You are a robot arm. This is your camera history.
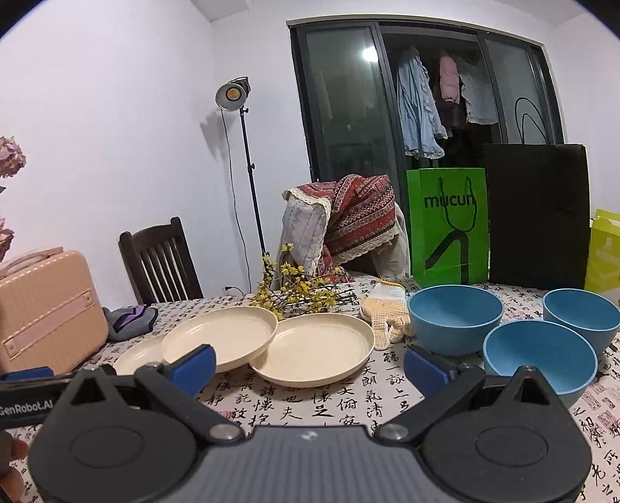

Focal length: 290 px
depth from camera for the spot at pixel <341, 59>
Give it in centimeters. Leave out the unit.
175.2
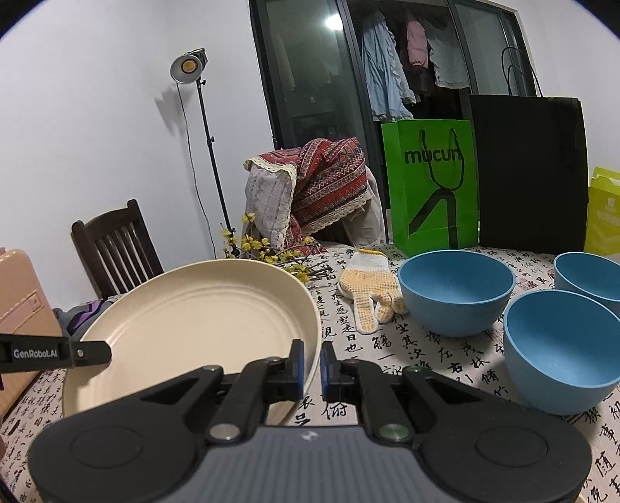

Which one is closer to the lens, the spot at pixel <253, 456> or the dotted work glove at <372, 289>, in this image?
spot at pixel <253, 456>
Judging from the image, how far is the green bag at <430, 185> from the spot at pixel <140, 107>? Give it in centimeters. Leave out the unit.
148.2
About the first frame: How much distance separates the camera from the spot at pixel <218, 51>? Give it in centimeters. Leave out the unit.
161.0
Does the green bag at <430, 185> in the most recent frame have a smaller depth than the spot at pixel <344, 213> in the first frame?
Yes.
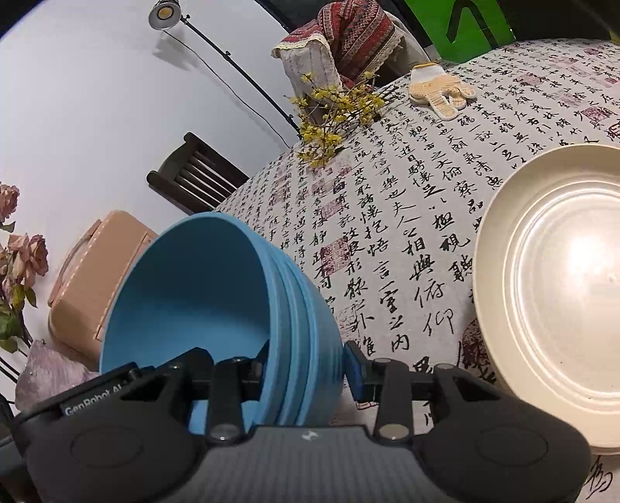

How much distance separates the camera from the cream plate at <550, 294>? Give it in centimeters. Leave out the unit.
13.6
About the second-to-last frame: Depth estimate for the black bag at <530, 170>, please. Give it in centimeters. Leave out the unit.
42.3
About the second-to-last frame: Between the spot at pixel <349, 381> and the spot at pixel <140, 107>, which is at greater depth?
spot at pixel <140, 107>
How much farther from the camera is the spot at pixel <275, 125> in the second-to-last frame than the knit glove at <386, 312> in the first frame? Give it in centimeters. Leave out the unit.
124.6
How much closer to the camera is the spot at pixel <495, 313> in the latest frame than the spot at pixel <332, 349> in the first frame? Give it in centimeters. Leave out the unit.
31.4
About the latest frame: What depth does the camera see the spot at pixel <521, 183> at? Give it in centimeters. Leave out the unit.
15.9
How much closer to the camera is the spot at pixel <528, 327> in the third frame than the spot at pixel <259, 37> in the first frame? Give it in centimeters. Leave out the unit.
146.0
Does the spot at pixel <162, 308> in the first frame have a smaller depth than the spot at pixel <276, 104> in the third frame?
Yes.
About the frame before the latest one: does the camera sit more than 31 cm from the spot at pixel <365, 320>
Yes.
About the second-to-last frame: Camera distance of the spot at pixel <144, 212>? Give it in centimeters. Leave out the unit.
118.8
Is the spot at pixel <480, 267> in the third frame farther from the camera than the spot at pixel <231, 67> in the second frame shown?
No.
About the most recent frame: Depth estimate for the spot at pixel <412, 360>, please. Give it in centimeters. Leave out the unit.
20.3
